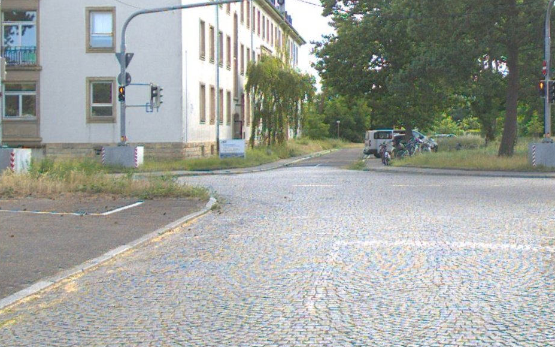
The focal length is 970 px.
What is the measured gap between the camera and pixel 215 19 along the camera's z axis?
2347 inches

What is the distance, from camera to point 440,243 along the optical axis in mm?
13550

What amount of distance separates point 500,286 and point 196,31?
45.7 meters

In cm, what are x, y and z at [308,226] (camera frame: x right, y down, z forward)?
(52, 85, 1637)

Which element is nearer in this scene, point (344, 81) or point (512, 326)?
point (512, 326)

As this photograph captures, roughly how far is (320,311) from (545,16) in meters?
34.5

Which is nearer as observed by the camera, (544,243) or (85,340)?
(85,340)

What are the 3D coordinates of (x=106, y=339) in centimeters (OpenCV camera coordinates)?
(-130, 121, 774)

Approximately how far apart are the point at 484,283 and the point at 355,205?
427 inches

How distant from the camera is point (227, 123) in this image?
64.1 m

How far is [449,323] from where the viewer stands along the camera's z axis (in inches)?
314

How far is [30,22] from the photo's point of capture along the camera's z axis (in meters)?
51.8

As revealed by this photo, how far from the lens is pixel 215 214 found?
2017 cm

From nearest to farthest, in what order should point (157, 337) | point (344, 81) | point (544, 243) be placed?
point (157, 337)
point (544, 243)
point (344, 81)

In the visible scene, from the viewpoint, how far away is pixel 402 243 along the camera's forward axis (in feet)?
44.9

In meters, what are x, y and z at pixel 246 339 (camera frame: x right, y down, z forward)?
(-0.22, 1.21, 7.54)

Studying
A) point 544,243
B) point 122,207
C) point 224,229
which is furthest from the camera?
point 122,207

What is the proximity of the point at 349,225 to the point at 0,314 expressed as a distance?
7.74 m

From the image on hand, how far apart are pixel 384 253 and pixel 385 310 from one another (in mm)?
3945

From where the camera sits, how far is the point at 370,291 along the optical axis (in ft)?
31.2

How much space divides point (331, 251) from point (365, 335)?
5456 mm

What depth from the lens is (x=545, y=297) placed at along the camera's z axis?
922cm
